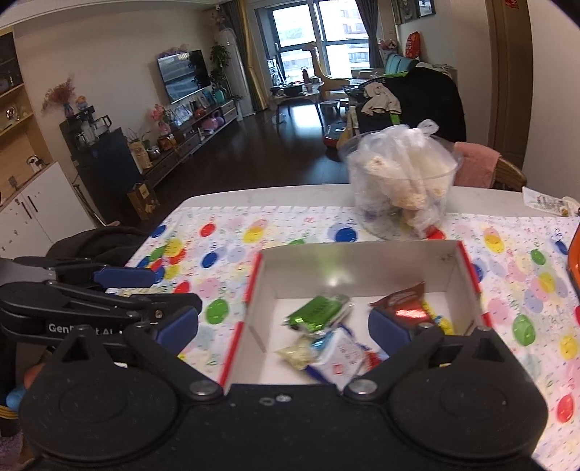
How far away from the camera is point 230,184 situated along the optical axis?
2.355 m

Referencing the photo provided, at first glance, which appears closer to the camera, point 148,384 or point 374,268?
point 148,384

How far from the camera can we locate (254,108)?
4147 mm

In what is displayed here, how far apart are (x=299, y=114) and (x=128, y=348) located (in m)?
4.158

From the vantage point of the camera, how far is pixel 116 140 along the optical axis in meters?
1.853

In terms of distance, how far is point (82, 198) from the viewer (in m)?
1.761

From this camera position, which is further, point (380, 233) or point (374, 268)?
point (380, 233)

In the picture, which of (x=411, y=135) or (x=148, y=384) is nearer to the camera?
(x=148, y=384)

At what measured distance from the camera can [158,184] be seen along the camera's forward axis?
260.8cm

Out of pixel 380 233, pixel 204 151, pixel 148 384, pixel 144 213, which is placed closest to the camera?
pixel 148 384

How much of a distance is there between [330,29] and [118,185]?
12.571ft

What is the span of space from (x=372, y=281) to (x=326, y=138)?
2343mm

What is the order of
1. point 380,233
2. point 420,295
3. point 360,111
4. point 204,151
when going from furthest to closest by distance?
point 204,151 > point 360,111 > point 380,233 > point 420,295

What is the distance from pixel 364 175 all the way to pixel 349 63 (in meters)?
4.331

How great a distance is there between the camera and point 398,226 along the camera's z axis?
0.455 metres

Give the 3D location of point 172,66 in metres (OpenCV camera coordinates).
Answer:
(-1.474, -2.352, 2.723)

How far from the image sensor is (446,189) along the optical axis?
403mm

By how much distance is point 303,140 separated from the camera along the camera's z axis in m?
2.901

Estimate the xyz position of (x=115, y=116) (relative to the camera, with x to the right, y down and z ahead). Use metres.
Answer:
(-1.745, -1.341, 2.121)

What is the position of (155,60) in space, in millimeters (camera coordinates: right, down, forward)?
(-1611, -2309, 2457)

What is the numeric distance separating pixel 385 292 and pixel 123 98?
10.124 ft

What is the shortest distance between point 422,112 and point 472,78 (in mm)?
564

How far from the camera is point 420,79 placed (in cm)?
139.6
